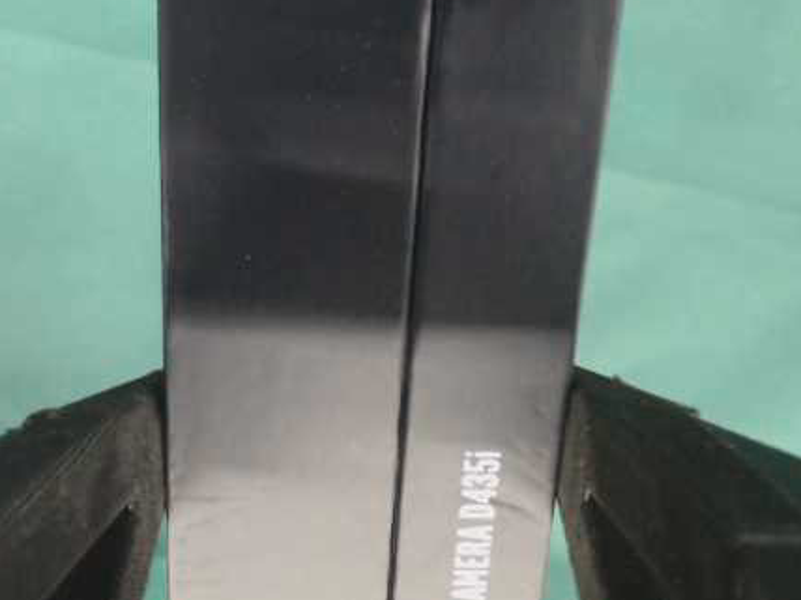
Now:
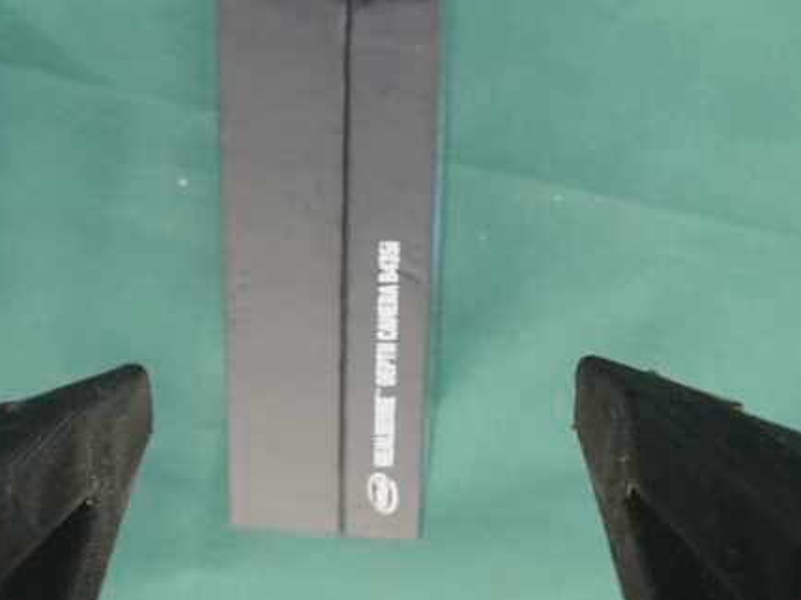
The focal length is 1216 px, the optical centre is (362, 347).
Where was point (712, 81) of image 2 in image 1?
[682, 73]
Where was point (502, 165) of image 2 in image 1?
hidden
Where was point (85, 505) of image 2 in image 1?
on the gripper
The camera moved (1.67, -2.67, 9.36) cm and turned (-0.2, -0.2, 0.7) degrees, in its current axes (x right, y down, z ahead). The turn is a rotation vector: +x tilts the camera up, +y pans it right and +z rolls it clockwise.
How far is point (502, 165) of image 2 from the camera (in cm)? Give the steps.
Same point in image 1: hidden, so can't triangulate
Depth by eye ≈ 37.4 cm
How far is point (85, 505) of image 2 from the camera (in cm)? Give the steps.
Same point in image 1: it moves with the camera, so can't triangulate
Depth by eye ≈ 14.0 cm
